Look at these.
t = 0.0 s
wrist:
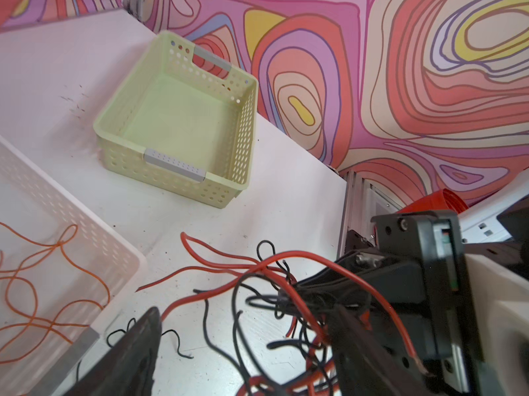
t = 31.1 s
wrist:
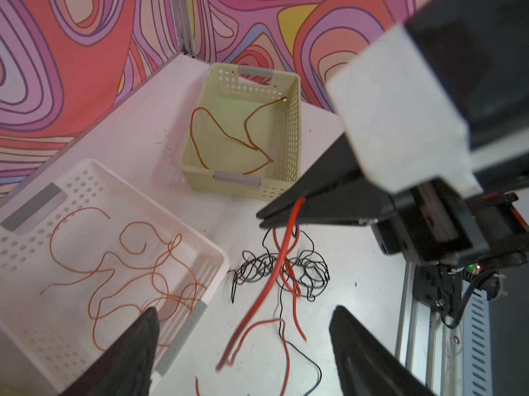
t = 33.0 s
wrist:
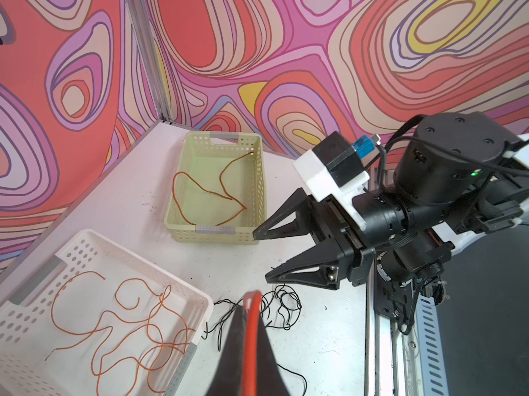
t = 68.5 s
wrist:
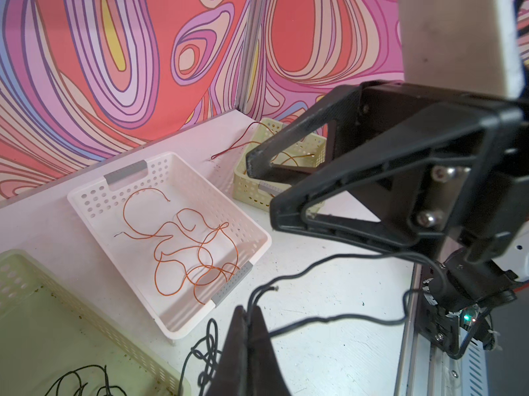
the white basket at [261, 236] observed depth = 39.8 cm
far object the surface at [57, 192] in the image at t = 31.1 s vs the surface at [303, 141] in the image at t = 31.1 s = The surface at [303, 141] in the image at t = 31.1 s
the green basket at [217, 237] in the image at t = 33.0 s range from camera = 47.4 cm
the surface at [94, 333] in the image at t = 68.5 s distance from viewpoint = 29.6 cm
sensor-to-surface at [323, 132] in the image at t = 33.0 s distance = 67.8 cm
